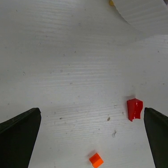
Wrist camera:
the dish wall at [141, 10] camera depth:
16.9 centimetres
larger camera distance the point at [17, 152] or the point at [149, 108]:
the point at [149, 108]
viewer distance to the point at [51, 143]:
23.7 centimetres
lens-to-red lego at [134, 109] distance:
24.9 centimetres
